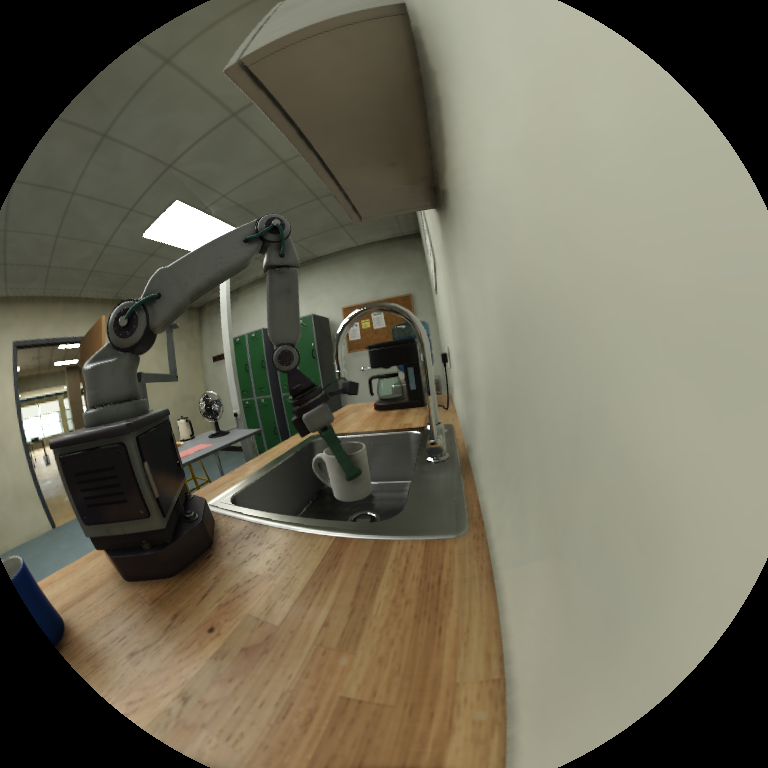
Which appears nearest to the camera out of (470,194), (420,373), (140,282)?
(470,194)

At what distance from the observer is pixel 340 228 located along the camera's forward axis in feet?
8.018

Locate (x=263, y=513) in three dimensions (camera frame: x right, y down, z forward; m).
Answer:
(-0.215, 0.231, 0.377)

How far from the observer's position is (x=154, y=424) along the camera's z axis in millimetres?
273

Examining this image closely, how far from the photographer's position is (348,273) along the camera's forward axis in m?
3.049

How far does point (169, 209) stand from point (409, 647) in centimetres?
260.3

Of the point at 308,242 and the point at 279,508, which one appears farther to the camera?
the point at 308,242

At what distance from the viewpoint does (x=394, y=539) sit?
29.4 centimetres

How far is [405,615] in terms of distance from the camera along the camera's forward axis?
0.169m

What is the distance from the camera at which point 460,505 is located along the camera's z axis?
0.343 metres

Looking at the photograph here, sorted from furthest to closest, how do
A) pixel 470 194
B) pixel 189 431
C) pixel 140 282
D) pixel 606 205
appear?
pixel 140 282 → pixel 189 431 → pixel 470 194 → pixel 606 205

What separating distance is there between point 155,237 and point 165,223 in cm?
25.6

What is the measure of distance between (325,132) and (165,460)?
1.593ft

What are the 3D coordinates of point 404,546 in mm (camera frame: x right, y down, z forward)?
(26, 207, 278)

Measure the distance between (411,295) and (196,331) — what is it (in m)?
3.805

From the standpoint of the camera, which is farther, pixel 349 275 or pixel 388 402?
pixel 349 275

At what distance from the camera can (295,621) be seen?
16.2cm

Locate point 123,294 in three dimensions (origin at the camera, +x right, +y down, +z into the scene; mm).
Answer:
(-3604, -1238, 2017)

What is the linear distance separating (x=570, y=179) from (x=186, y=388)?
476.1 cm

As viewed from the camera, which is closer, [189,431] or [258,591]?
[258,591]

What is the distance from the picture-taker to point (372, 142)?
198 mm

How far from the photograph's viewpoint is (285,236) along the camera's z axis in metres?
0.380

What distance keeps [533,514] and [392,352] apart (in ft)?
3.448
